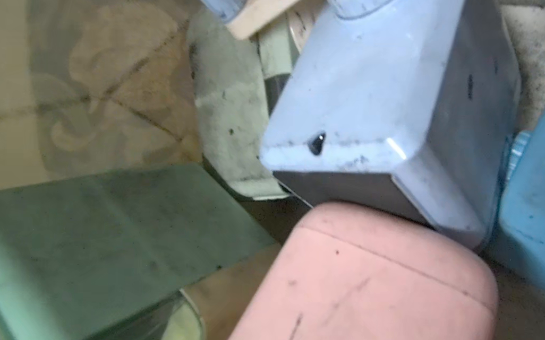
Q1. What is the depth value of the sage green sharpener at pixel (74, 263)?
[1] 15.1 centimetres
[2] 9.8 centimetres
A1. 2

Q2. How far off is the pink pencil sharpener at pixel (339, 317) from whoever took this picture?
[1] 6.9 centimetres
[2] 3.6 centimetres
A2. 1

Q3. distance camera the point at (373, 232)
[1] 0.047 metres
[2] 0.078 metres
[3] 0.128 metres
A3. 2

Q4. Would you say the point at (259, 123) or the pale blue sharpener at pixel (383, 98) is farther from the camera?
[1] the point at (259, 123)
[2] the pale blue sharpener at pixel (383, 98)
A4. 1

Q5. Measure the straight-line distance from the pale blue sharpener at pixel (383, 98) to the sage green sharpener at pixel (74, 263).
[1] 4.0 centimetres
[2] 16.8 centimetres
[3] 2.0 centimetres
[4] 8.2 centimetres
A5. 4

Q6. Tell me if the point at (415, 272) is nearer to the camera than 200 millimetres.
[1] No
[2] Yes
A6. 2

